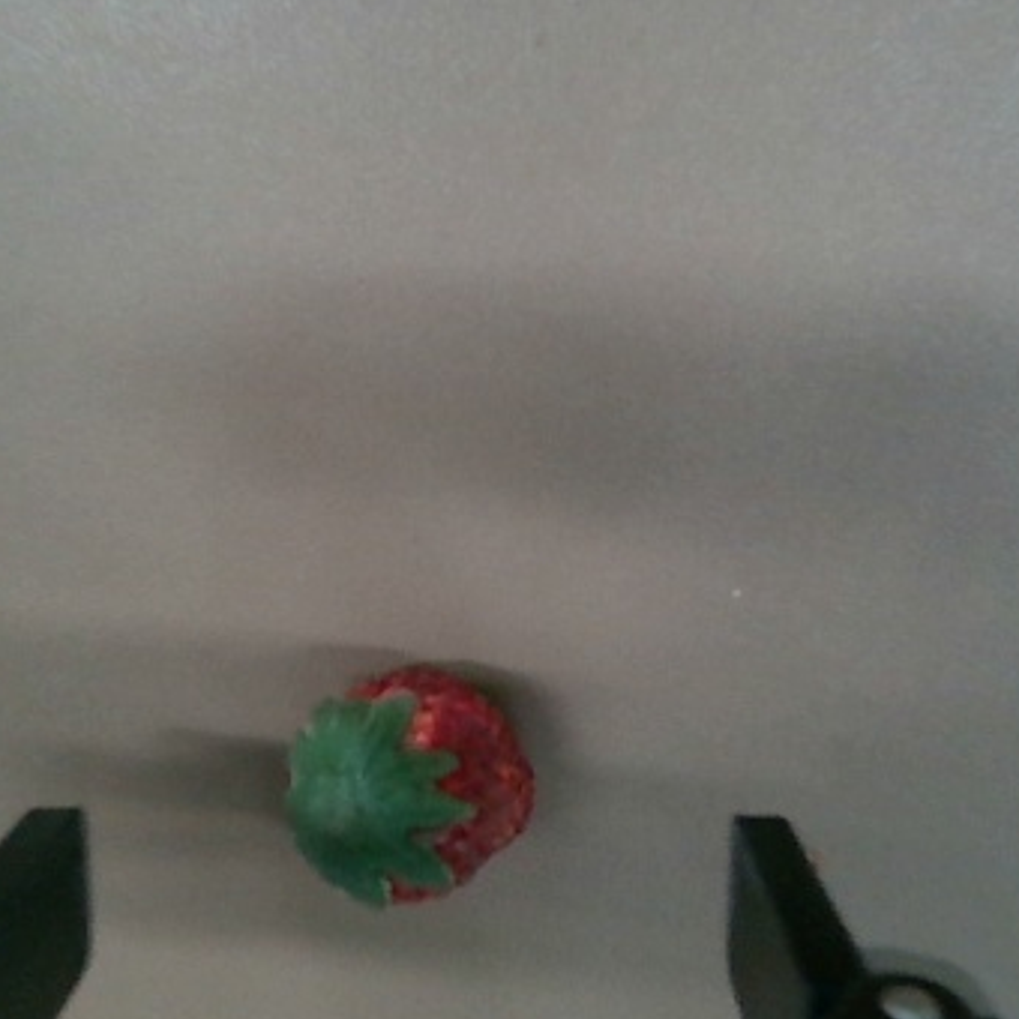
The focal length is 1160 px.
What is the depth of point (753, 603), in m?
0.18
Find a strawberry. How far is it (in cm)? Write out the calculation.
Position in the image: (412, 780)
Opposite edges: (297, 841), (514, 732)
Size in the image = √((514 − 297)² + (841 − 732)²) = 243 px
Physical size ≈ 3.4 cm
Depth = focal length × physical size ÷ size in the image = 1160 × 3.4 ÷ 243 = 16.2 cm
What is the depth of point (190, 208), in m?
0.16
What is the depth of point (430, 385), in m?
0.17
